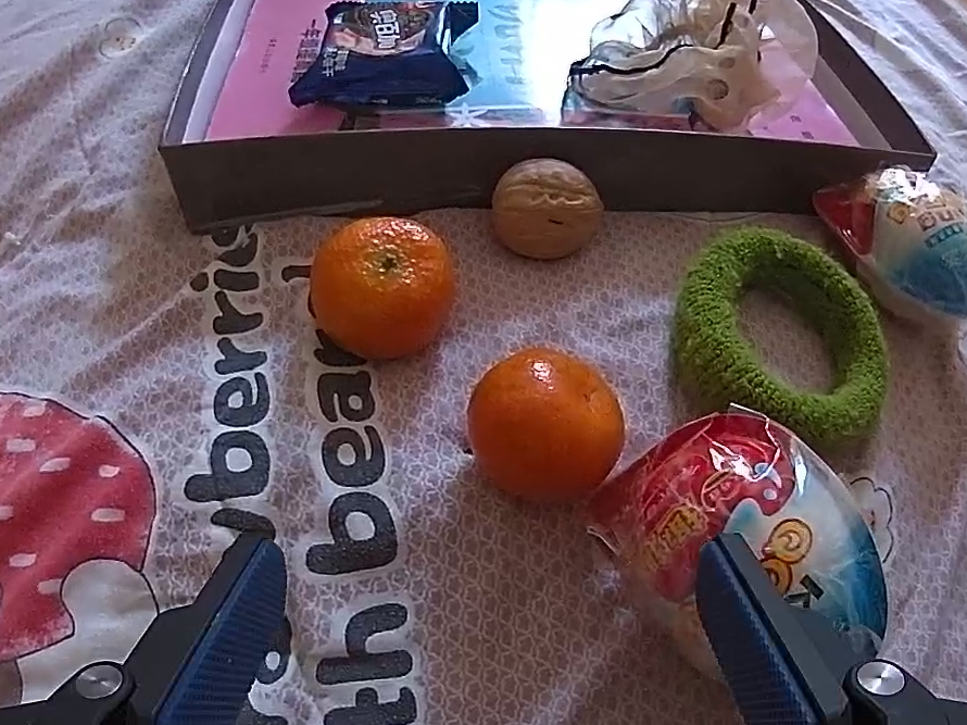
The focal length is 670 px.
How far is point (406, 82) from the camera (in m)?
0.24
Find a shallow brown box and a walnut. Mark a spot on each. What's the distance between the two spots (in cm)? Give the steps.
Shallow brown box: pixel (400, 176), depth ≈ 21.1 cm
Walnut: pixel (547, 209), depth ≈ 19.8 cm
Gap across the image ≈ 4.9 cm
Depth gap = 21.1 - 19.8 = 1.3 cm
Distance = sqrt(gap across the image^2 + depth gap^2) = sqrt(4.9^2 + 1.3^2) = 5.1 cm
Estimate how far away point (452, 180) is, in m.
0.21
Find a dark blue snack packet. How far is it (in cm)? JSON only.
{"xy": [384, 51], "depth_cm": 23.3}
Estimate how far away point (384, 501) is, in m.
0.16
